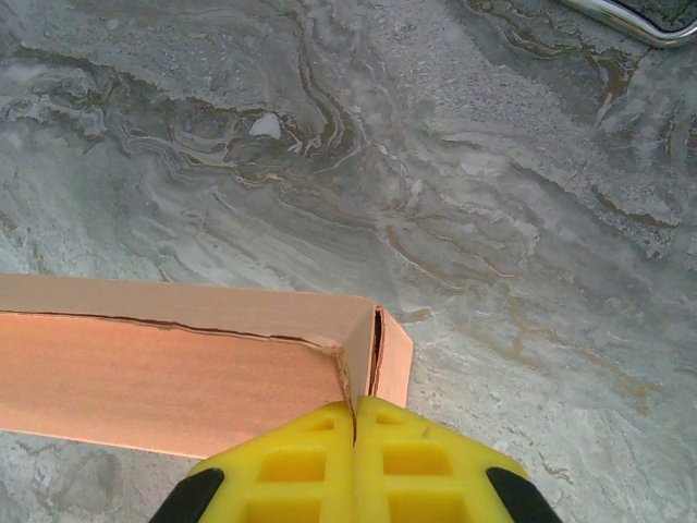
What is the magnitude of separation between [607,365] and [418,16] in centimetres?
22.9

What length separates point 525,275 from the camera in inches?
8.06

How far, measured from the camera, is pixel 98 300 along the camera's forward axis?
0.110 metres

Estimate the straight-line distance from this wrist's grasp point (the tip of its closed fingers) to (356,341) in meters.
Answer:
0.018

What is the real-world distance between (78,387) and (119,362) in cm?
1.7

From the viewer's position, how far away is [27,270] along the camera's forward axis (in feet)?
0.886

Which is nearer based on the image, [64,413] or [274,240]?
[64,413]

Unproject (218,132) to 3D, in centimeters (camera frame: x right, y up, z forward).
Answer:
(-8.5, 8.4, 27.3)

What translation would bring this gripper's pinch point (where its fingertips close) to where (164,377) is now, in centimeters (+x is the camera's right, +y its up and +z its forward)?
(-4.6, 0.7, 0.9)

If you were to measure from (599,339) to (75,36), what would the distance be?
42.0cm

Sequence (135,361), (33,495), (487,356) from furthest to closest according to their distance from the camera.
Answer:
(33,495) → (487,356) → (135,361)

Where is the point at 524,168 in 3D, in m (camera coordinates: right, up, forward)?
(0.091, 0.049, 0.222)

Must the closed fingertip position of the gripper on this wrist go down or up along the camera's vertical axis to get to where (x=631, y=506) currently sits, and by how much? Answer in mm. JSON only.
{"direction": "down", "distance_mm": 62}

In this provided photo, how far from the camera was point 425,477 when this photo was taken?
0.061m

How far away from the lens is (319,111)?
262 millimetres

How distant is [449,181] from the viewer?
0.229m

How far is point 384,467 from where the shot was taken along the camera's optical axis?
0.069m

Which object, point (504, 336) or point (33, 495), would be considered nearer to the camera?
point (504, 336)

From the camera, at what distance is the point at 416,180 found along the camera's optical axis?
23.3cm

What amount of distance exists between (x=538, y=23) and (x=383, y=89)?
9.8cm

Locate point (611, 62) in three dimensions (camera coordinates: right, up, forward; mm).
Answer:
(143, 109, 230)

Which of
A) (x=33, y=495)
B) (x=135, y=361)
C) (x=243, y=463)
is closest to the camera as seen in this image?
(x=243, y=463)

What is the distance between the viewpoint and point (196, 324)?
96 mm

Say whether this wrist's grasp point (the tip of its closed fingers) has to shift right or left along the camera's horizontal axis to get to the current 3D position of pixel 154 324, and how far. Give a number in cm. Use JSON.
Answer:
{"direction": "left", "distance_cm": 4.6}

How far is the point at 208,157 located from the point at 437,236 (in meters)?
0.153

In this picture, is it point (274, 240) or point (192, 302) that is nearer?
point (192, 302)

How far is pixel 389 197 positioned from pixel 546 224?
81 mm
